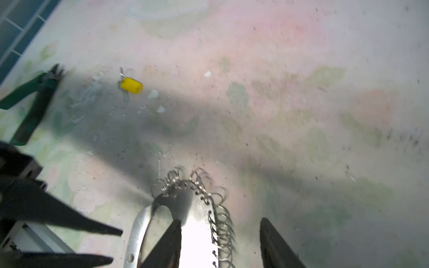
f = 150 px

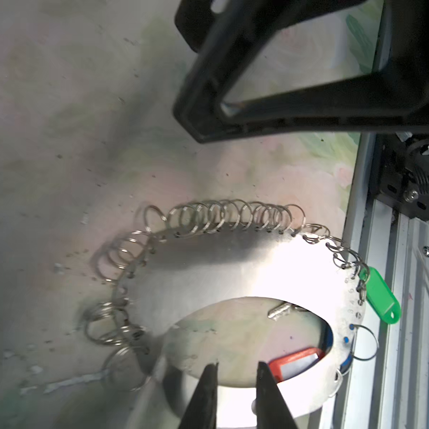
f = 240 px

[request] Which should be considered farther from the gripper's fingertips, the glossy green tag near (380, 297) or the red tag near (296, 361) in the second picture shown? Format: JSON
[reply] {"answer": "glossy green tag"}
